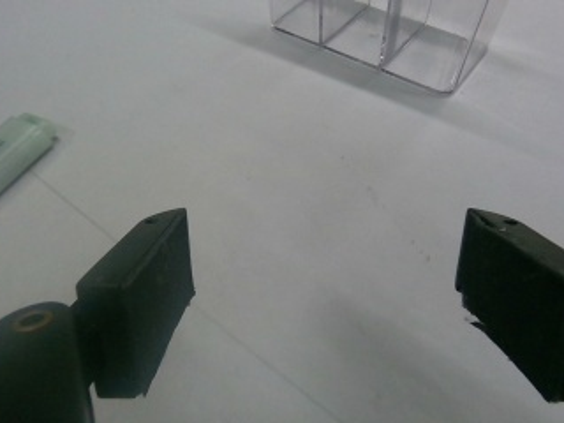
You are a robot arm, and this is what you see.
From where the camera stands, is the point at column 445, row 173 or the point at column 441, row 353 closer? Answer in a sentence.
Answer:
Of the point at column 445, row 173 and the point at column 441, row 353, the lower depth value goes to the point at column 441, row 353.
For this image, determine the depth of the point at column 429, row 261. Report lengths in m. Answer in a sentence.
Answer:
The depth at the point at column 429, row 261 is 0.154 meters.
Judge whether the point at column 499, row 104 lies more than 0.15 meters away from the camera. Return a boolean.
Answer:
true
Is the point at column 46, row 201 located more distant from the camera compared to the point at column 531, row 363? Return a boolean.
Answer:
true
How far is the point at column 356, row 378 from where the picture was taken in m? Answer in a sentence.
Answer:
From the lens, the point at column 356, row 378 is about 0.132 meters away.
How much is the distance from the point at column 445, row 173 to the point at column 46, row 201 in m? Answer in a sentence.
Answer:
The Euclidean distance from the point at column 445, row 173 to the point at column 46, row 201 measures 0.190 meters.
